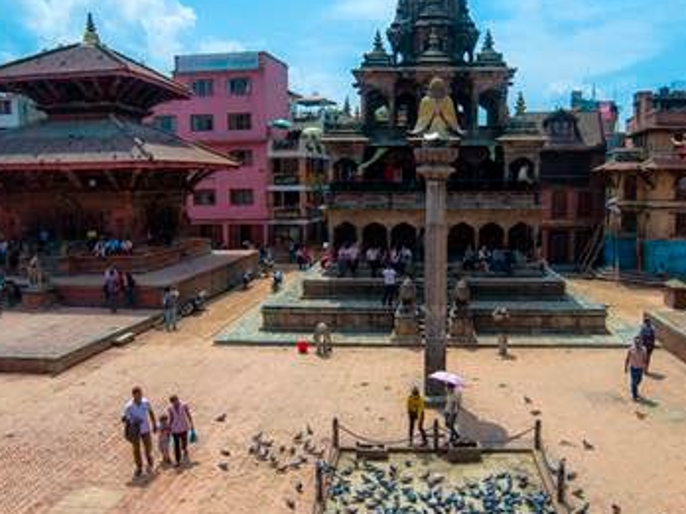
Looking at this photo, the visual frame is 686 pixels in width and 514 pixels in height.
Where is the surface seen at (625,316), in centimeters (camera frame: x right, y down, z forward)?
(1190, 249, 2477)

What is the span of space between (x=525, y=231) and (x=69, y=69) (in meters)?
23.0

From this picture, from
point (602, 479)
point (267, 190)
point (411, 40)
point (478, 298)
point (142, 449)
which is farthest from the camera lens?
point (267, 190)

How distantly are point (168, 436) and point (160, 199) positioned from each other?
72.8 feet

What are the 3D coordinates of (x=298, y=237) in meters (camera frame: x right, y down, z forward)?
(-3.18, -1.47, 46.55)

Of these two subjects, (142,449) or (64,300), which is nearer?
(142,449)

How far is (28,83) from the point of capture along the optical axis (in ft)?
104

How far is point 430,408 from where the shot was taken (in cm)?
1487

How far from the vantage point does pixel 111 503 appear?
36.6 feet

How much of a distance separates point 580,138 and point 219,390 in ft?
108

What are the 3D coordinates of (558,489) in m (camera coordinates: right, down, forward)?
(3.64, 3.92, 10.05)

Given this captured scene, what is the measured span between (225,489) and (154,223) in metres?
23.6

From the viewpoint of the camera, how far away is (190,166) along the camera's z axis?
97.5ft

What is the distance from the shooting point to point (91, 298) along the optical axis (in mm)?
26204

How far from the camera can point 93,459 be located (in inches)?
506

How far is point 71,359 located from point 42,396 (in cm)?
267

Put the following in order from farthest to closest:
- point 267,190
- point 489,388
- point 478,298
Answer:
point 267,190 > point 478,298 > point 489,388

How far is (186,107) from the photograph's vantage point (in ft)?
150

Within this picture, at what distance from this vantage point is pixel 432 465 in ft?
38.7

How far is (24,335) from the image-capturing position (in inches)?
843

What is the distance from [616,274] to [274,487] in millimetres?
29827

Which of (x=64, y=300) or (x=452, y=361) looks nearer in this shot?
(x=452, y=361)

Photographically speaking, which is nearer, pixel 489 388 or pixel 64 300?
pixel 489 388
